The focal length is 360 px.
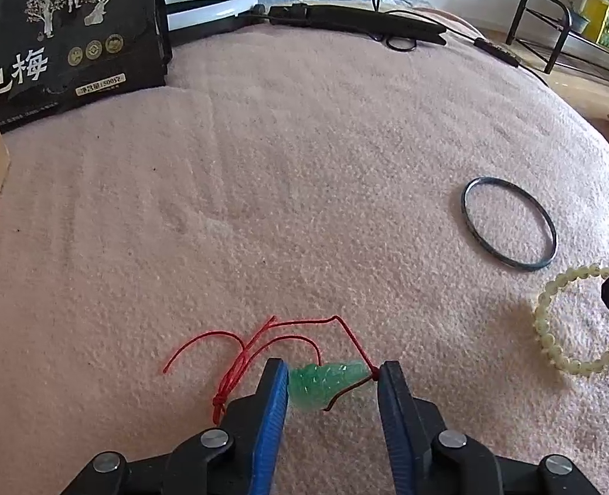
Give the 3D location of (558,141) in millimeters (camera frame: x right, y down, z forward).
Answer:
(233, -106, 267)

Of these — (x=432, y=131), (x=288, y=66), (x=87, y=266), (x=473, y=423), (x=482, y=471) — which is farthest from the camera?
(x=288, y=66)

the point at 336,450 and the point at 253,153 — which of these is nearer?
the point at 336,450

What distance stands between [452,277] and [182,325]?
0.129 metres

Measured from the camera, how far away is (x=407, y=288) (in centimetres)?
16.3

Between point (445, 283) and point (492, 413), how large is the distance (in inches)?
2.61

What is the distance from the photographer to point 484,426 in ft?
0.406

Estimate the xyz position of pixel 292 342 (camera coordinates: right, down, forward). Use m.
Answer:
(-0.005, 0.038, 0.144)

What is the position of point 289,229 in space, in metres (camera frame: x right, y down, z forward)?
(-0.007, -0.009, 0.181)

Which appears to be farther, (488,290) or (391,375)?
(488,290)

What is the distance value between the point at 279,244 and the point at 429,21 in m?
0.463

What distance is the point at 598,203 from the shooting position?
8.72 inches

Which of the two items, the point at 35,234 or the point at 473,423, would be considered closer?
the point at 473,423

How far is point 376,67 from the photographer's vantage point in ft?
1.018

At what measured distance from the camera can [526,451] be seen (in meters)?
0.116

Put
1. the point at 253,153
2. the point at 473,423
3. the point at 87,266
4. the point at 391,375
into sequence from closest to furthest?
the point at 391,375, the point at 473,423, the point at 87,266, the point at 253,153

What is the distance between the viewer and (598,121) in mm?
1094

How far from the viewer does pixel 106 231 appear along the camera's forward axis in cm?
17.5

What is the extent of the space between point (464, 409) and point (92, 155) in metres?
0.267

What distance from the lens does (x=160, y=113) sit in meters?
0.245

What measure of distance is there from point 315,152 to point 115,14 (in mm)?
211

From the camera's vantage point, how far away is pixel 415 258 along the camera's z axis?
0.568ft

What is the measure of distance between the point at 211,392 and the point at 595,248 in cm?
24.9
